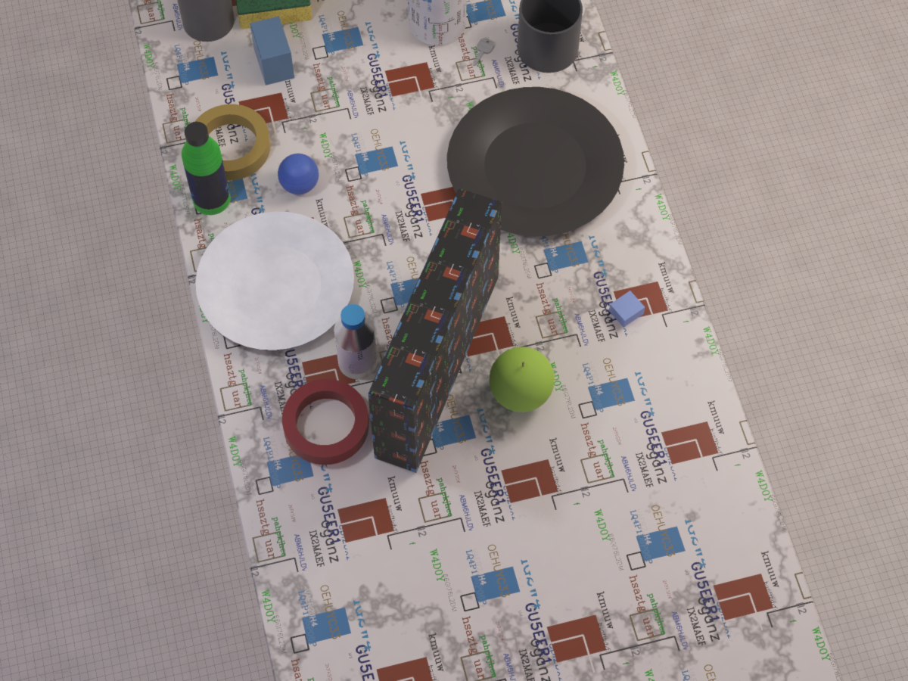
- measured depth of the key located at (483, 48): 2.52 meters
- the ball located at (298, 173) depth (from camera): 2.37 meters
- distance from camera to the block located at (626, 309): 2.31 meters
- the spot at pixel (546, 614) range from camera: 2.14 meters
- farther from lens, the spot at pixel (869, 117) or the spot at pixel (310, 589): the spot at pixel (869, 117)
- distance from camera to the spot at pixel (415, 297): 2.12 meters
